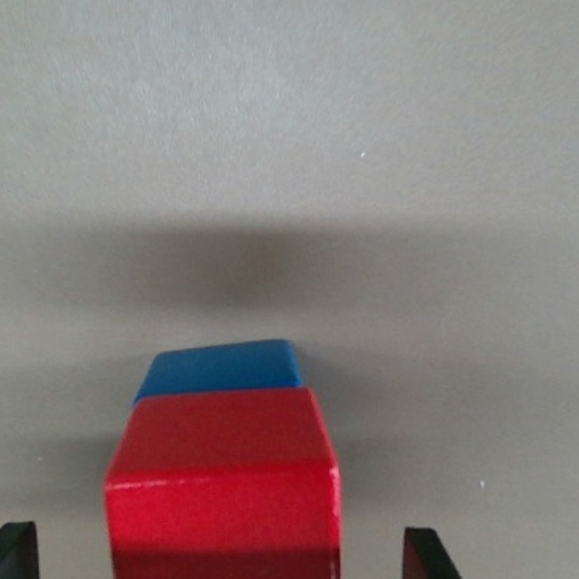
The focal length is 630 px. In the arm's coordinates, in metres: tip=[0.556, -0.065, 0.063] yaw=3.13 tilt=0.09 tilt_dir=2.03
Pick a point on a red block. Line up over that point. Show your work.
Red block: at (224, 529)
Spot straight below the gripper: (225, 541)
Offset right in the image ≈ 0.001 m
Offset up in the image ≈ 0.021 m
Image right, in the arm's axes = (cos(yaw), sin(yaw)) = (cos(3.13), sin(3.13)) = (-1.000, 0.012)
Image up, in the arm's axes = (-sin(yaw), cos(yaw)) = (-0.012, -1.000)
Move = offset right · image right + offset up · image up = 0.001 · (-1.000, 0.012) + 0.021 · (-0.012, -1.000) = (-0.001, -0.021) m
Target = tip + move = (0.556, -0.065) + (-0.001, -0.021) = (0.555, -0.086) m
Length of the move = √((-0.001)² + (-0.021)²) = 0.021 m
Lined up before moving (within 0.02 m)? 0.021 ≥ 0.02, so no
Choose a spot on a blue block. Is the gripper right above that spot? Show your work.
Blue block: at (220, 368)
Spot straight below the gripper: (225, 541)
Offset right in the image ≈ -0.001 m
Offset up in the image ≈ 0.035 m
Image right, in the arm's axes = (cos(yaw), sin(yaw)) = (cos(3.13), sin(3.13)) = (-1.000, 0.012)
Image up, in the arm's axes = (-sin(yaw), cos(yaw)) = (-0.012, -1.000)
Move = offset right · image right + offset up · image up = -0.001 · (-1.000, 0.012) + 0.035 · (-0.012, -1.000) = (0.001, -0.035) m
Target = tip + move = (0.556, -0.065) + (0.001, -0.035) = (0.557, -0.100) m
Length of the move = √(0.001² + (-0.035)²) = 0.035 m
Lined up (within 0.02 m)? 0.035 ≥ 0.02, so no
